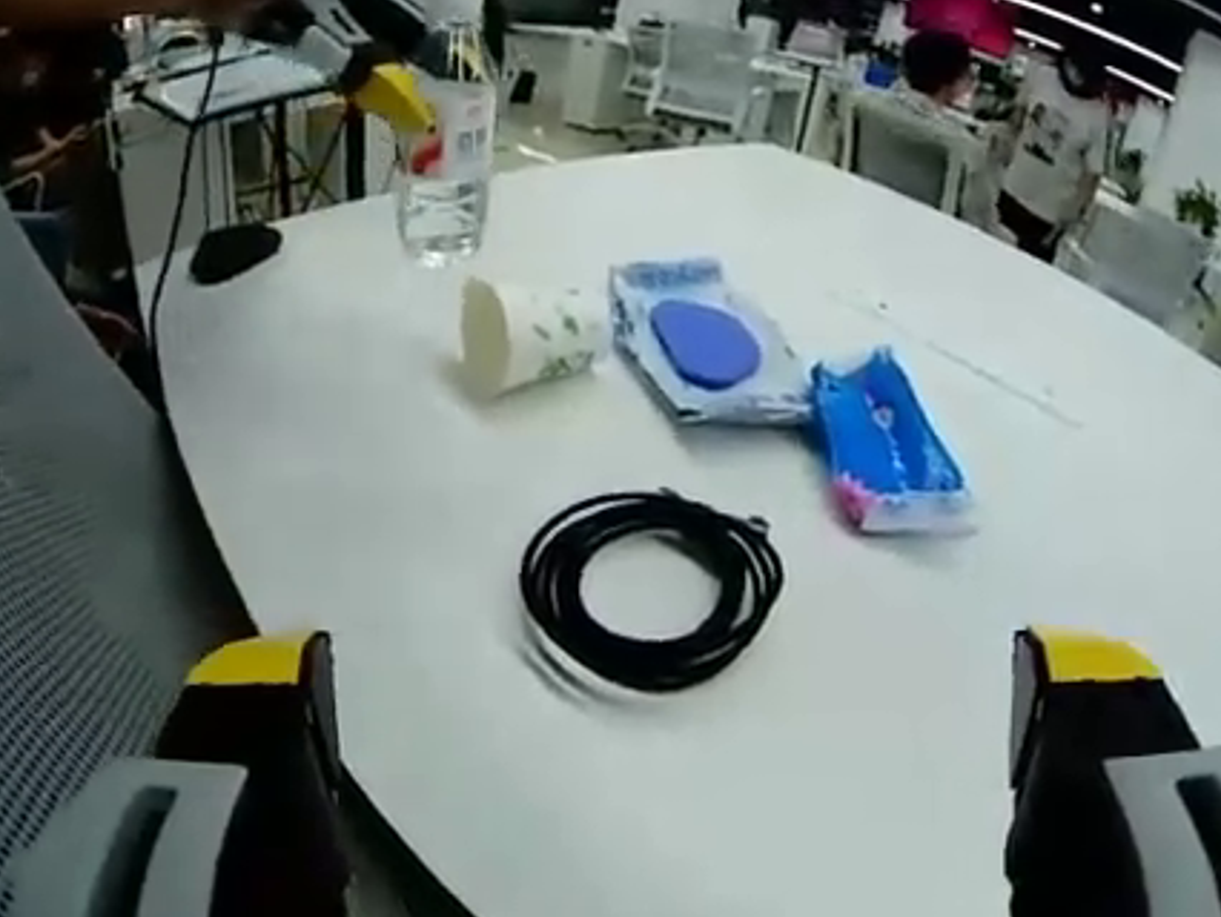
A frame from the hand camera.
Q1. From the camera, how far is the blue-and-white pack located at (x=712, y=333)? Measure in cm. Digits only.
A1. 46.6

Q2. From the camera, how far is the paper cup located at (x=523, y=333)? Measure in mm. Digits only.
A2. 353

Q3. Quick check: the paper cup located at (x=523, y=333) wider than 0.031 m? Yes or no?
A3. Yes

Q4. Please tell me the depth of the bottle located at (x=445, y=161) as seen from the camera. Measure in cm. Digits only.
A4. 31.0

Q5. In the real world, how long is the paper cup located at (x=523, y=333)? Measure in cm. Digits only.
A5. 9.5

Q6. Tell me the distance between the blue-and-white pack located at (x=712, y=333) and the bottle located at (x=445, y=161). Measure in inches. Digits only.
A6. 9.4

